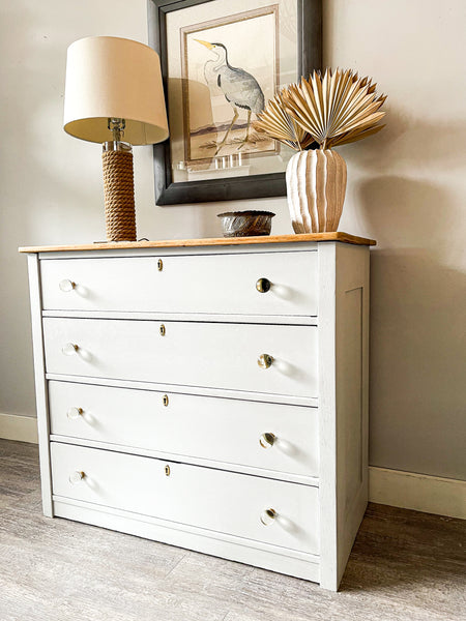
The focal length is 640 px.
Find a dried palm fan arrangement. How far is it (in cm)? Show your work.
Location: (324, 127)
Edges: (303, 231), (332, 71)
Size in pixels = √((332 - 303)² + (231 - 71)²) = 163 px
Physical size ≈ 45.6 cm
Distance from the camera = focal length · physical size / size in pixels = 640 · 45.6 / 163 = 179.0 cm
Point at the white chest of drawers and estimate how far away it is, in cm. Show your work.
Location: (208, 394)
Edges: (22, 248), (367, 494)
Size in pixels = √((367 - 22)² + (494 - 248)²) = 424 px
Physical size ≈ 115.9 cm
Distance from the camera = focal length · physical size / size in pixels = 640 · 115.9 / 424 = 174.9 cm
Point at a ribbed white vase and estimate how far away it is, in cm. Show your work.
Location: (316, 190)
Edges: (313, 232), (319, 149)
Size in pixels = √((319 - 313)² + (232 - 149)²) = 83 px
Physical size ≈ 23.1 cm
Distance from the camera = focal length · physical size / size in pixels = 640 · 23.1 / 83 = 178.1 cm
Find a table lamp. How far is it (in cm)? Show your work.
Location: (115, 115)
Edges: (109, 36), (125, 239)
Size in pixels = √((125 - 109)² + (239 - 36)²) = 204 px
Physical size ≈ 62.6 cm
Distance from the camera = focal length · physical size / size in pixels = 640 · 62.6 / 204 = 196.4 cm
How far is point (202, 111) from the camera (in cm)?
217.8
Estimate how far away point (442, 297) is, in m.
1.94
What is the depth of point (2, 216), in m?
2.66
